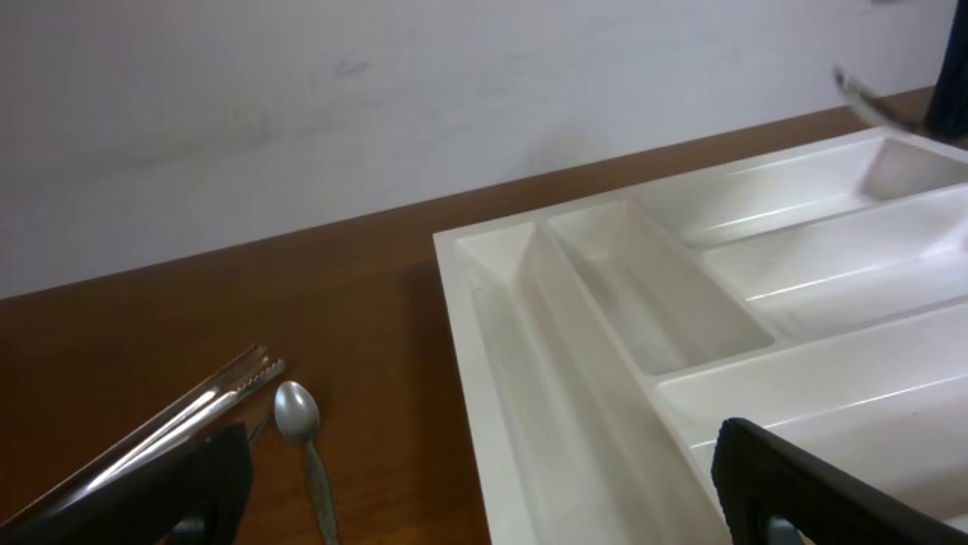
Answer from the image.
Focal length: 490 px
Query: How far is the spoon at [297, 411] from me, looking through this camera?
Result: 0.322 m
Query: Does the end effector need a leftward or rightward shift to align with the spoon at [297, 411]?
Result: left
